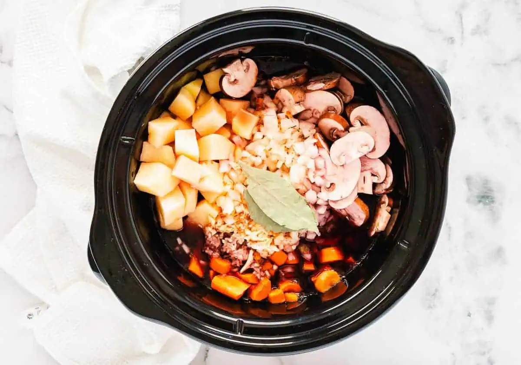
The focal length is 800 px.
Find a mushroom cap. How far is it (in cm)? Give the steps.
Location: (376, 125)
Endpoints: (360, 106), (386, 151)
Apparent size = sqrt((386 - 360)^2 + (151 - 106)^2) = 52 px
Actual size ≈ 4.3 cm
Distance from the camera = focal length * actual size / apparent size = 800 * 4.3 / 52 = 66.2 cm
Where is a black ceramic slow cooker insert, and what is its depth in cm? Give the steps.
Location: (380, 266)
Endpoints: (99, 274), (446, 91)
Apparent size = sqrt((446 - 99)^2 + (274 - 91)^2) = 392 px
Actual size ≈ 30.6 cm
Distance from the camera = focal length * actual size / apparent size = 800 * 30.6 / 392 = 62.4 cm
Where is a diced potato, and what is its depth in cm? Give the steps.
Location: (155, 179)
Endpoints: (135, 174), (178, 184)
Apparent size = sqrt((178 - 135)^2 + (184 - 174)^2) = 44 px
Actual size ≈ 3.5 cm
Distance from the camera = focal length * actual size / apparent size = 800 * 3.5 / 44 = 63.6 cm
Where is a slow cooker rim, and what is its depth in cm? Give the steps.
Location: (357, 31)
Endpoints: (144, 63), (443, 203)
Apparent size = sqrt((443 - 144)^2 + (203 - 63)^2) = 330 px
Actual size ≈ 26.1 cm
Distance from the camera = focal length * actual size / apparent size = 800 * 26.1 / 330 = 63.3 cm
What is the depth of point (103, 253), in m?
0.612
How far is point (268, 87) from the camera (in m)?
0.672
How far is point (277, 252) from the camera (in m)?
0.676
